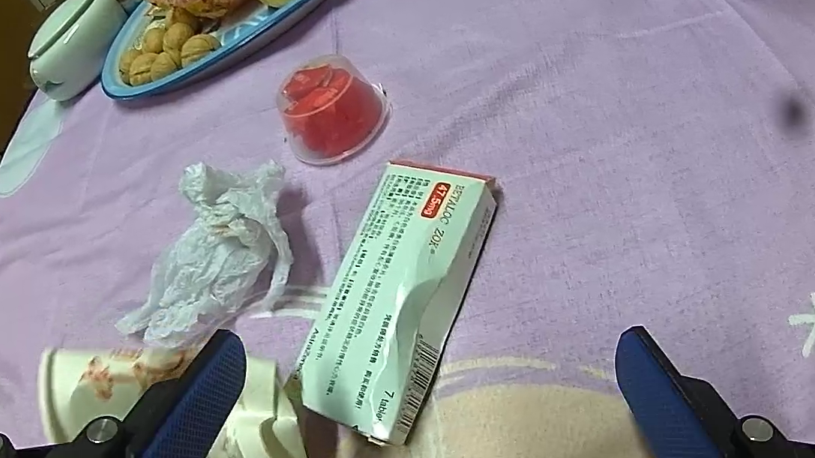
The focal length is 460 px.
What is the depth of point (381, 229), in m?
0.171
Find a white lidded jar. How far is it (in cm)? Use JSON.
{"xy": [71, 43], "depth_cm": 36.1}
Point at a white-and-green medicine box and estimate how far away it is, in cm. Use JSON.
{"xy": [401, 294], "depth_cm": 15.3}
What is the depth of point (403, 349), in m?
0.146
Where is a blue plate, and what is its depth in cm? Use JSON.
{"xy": [274, 24], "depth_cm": 28.5}
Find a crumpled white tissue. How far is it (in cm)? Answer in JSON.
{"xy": [221, 249], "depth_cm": 18.6}
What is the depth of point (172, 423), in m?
0.073
